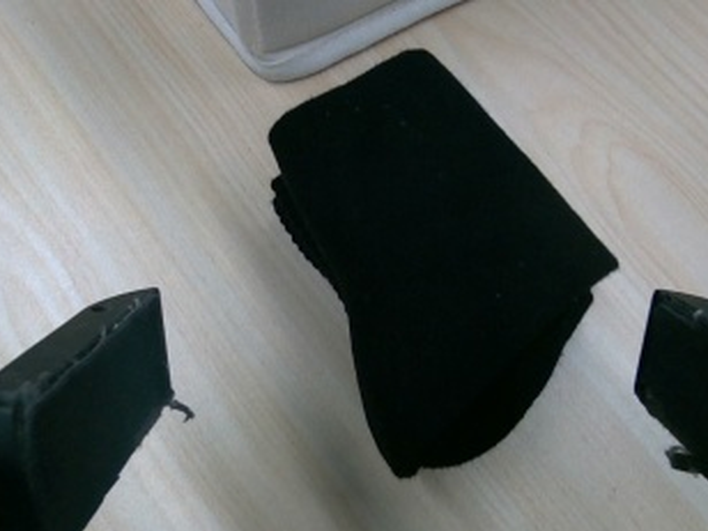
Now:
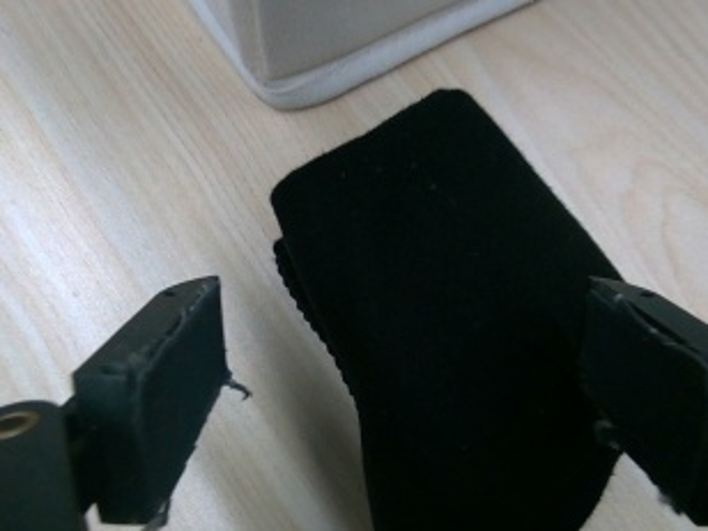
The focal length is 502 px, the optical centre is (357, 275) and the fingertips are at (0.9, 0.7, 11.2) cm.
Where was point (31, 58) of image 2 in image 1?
[53, 42]
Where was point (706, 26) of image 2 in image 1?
[640, 8]
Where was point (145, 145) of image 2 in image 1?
[156, 114]
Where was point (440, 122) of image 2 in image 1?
[408, 74]
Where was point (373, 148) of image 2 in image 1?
[352, 93]
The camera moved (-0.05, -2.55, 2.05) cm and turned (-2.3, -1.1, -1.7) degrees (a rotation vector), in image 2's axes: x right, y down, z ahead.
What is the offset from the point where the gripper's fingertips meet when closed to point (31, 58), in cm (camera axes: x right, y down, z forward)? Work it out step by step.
In image 1: (53, 42)
Lens distortion: small
Corrected for the turn = (53, 42) rotated by (2.3, 1.1, 1.7) degrees = (67, 11)
Disparity in y = 11 − 58 = -47 px
Pixels from centre = 11 − 275 = -264 px
Depth = (focal length × move down − pixels from centre × move ahead) ÷ disparity = (502 × (-2.55) − (-264) × 2.05) ÷ (-47) = (-1280.1 − (-541.2)) ÷ (-47) = -738.9 ÷ (-47) = 15.7 cm
Right of the camera ≈ -10.3 cm
Down from the camera ≈ -6.9 cm
From the fingertips = (right, down, depth) − fingertips = (-10.3, -6.9, 15.7) − (0.9, 0.7, 11.2) = (-11.2, -7.6, 4.5) cm
Would the fingertips close on that exact spot? no
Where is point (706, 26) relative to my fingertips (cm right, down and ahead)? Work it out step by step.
In image 1: (640, 8)
Lens distortion: small
Corrected for the turn = (640, 8) rotated by (2.3, 1.1, 1.7) degrees = (668, -13)
Disparity in y = -13 − 26 = -39 px
Pixels from centre = -13 − 275 = -288 px
Depth = (focal length × move down − pixels from centre × move ahead) ÷ disparity = (502 × (-2.55) − (-288) × 2.05) ÷ (-39) = (-1280.1 − (-590.4)) ÷ (-39) = -689.7 ÷ (-39) = 17.7 cm
Right of the camera ≈ 12.5 cm
Down from the camera ≈ -8.9 cm
From the fingertips = (right, down, depth) − fingertips = (12.5, -8.9, 17.7) − (0.9, 0.7, 11.2) = (11.6, -9.6, 6.5) cm
Would the fingertips close on that exact spot? no
